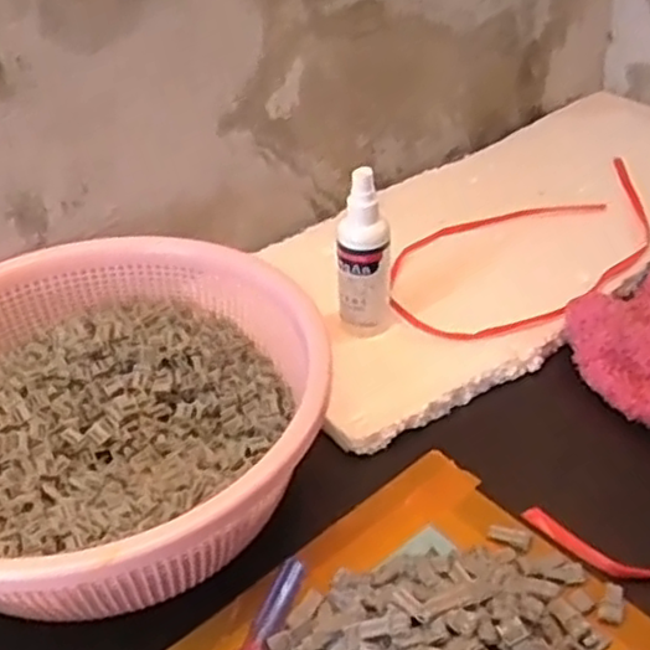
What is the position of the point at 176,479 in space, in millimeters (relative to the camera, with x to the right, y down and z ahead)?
(-87, 91, 499)

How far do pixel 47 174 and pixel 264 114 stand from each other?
178 mm

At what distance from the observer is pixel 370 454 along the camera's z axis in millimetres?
561

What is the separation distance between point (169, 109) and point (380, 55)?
19.5 cm

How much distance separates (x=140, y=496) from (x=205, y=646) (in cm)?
9.1

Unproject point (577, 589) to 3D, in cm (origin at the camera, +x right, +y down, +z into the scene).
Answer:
(14.2, 14.9, 46.6)

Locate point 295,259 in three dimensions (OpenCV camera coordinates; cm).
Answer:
(-2.3, -5.3, 68.9)

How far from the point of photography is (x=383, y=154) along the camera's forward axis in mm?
763

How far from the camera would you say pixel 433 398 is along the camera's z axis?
573 millimetres

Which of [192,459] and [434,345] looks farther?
[434,345]

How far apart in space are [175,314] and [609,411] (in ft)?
1.021

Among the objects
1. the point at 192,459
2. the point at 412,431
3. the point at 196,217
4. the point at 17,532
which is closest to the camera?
the point at 17,532

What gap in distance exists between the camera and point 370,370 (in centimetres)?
58.2

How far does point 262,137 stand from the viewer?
681 millimetres

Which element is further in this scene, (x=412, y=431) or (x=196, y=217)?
(x=196, y=217)

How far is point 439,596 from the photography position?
42.4cm

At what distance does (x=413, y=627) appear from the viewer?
40.9 cm

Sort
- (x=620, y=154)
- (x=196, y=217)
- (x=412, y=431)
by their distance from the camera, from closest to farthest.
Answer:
1. (x=412, y=431)
2. (x=196, y=217)
3. (x=620, y=154)

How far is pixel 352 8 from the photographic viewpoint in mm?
673

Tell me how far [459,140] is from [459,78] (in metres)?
0.063

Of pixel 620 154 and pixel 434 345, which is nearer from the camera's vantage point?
pixel 434 345

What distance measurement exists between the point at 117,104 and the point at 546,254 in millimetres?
354

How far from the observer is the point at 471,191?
76.7cm
